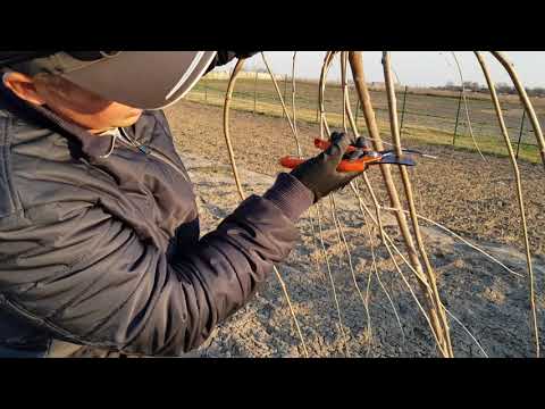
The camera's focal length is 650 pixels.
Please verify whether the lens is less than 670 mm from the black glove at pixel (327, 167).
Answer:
Nope.
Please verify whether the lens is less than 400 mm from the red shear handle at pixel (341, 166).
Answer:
Nope.
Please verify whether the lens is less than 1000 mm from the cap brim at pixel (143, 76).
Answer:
Yep.
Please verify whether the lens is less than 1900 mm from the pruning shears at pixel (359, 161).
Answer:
Yep.
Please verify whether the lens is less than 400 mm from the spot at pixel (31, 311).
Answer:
Nope.
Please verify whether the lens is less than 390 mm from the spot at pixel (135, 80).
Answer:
Nope.
